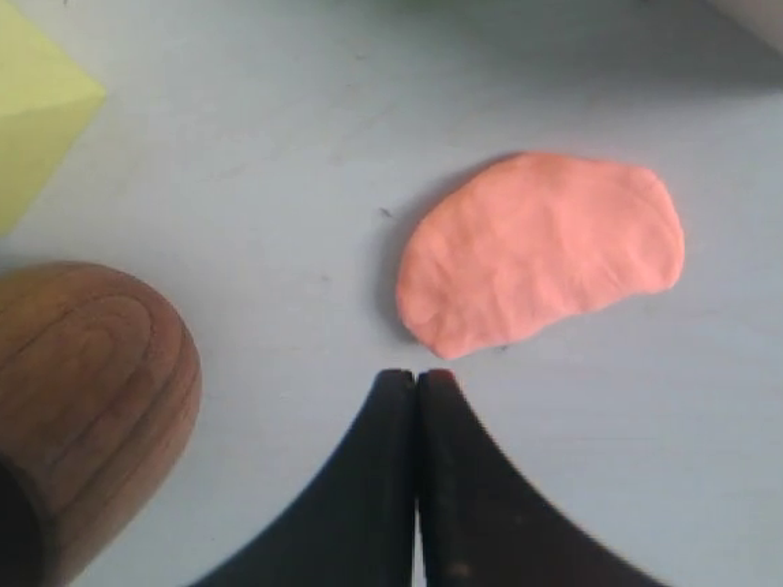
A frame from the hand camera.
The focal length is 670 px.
(1) Which way should the end effector shift to line up with the clay at pixel 550,238, left or right? Reply in plain English.
Solution: Easy: right.
(2) From what the wrist cam shows, up or down to be dead-on the clay at pixel 550,238? Reply in plain English.
Solution: Up, in the camera frame.
(3) How much does the wrist need to advance for the fingertips to be even with the clay at pixel 550,238? Reply in plain English.
Solution: About 6.0 cm.
